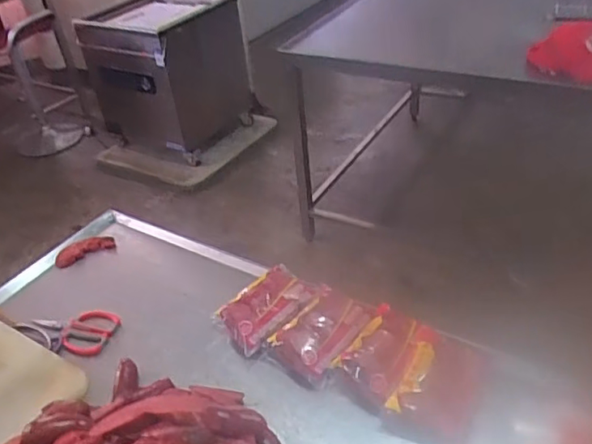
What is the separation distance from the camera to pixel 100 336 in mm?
833

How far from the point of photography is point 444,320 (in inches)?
82.38

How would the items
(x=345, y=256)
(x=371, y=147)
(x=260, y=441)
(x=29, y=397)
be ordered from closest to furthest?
(x=260, y=441) → (x=29, y=397) → (x=345, y=256) → (x=371, y=147)

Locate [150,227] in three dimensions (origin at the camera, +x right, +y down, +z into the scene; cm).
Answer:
(-26.5, 1.0, 102.7)

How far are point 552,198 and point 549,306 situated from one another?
1.599 ft

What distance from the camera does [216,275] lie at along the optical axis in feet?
3.069

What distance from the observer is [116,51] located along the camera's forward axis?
2.260 m

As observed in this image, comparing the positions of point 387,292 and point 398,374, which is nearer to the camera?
point 398,374

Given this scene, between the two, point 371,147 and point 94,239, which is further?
point 371,147

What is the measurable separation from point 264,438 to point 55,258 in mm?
534

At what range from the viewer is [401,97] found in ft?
8.845

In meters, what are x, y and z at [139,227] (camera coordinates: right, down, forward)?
(-0.288, 0.010, 1.044)

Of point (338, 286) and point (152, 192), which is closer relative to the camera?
point (338, 286)

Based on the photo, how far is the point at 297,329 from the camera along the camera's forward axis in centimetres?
77.1

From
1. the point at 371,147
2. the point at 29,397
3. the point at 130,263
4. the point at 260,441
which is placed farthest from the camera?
the point at 371,147

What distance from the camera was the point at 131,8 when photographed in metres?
2.427

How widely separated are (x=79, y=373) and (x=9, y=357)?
0.118m

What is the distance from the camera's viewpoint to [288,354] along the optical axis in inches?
29.83

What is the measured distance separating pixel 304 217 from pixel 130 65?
96.0cm

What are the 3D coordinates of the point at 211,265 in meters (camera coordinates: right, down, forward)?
(-0.142, 0.073, 0.950)

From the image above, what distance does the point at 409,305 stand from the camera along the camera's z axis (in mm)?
2086

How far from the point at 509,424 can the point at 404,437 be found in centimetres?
12.1

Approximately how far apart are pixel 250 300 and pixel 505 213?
1.166 m
